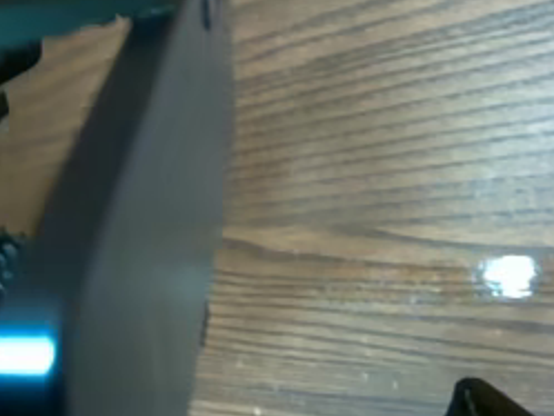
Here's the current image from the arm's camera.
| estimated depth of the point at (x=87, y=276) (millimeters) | 75 |
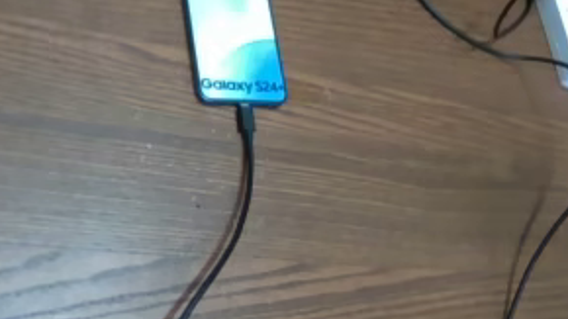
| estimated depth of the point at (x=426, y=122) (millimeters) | 589 |
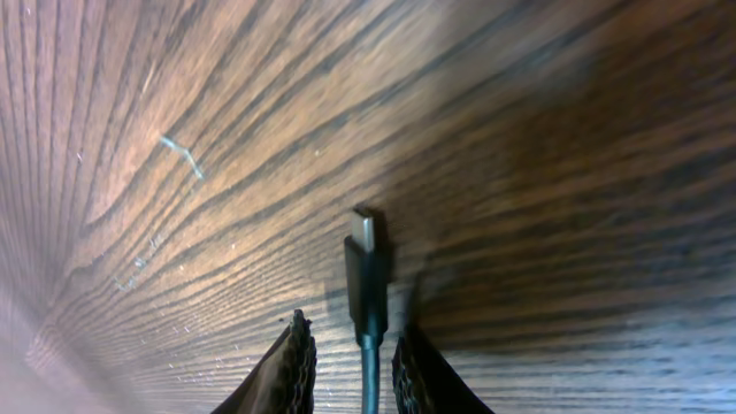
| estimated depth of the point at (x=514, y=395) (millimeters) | 89 |
